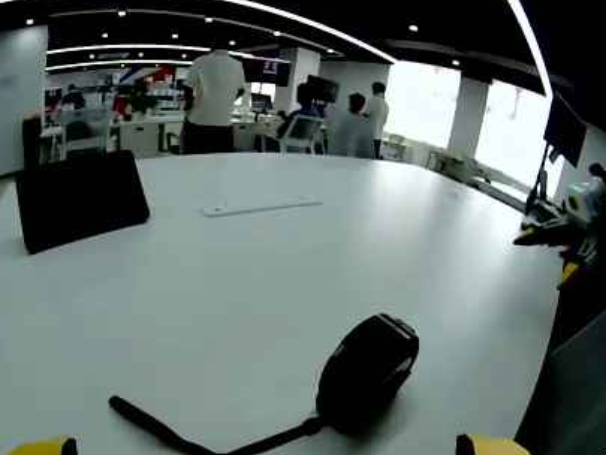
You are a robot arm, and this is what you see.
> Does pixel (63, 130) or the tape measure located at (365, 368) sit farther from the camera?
Pixel (63, 130) is more distant.
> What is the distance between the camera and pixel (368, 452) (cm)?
I'd say 19.7 cm.
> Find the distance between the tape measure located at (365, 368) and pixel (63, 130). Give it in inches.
My estimate is 130.6 in.
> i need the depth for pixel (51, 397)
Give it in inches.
Maybe 6.9 in.
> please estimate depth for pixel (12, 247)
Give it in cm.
36.8 cm, roughly.
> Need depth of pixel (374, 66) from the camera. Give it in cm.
I'd estimate 619.3 cm.
